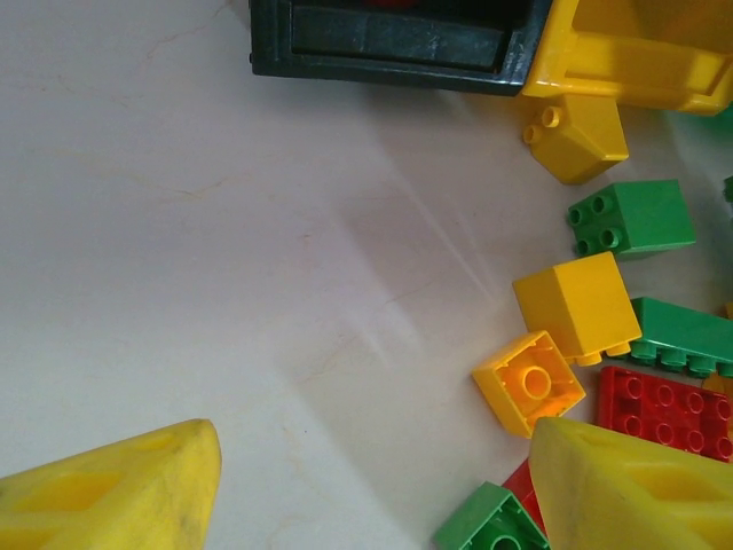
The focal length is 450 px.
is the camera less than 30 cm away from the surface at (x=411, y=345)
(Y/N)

Y

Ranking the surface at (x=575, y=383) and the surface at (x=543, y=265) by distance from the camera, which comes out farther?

surface at (x=543, y=265)

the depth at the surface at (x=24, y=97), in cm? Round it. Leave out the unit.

18

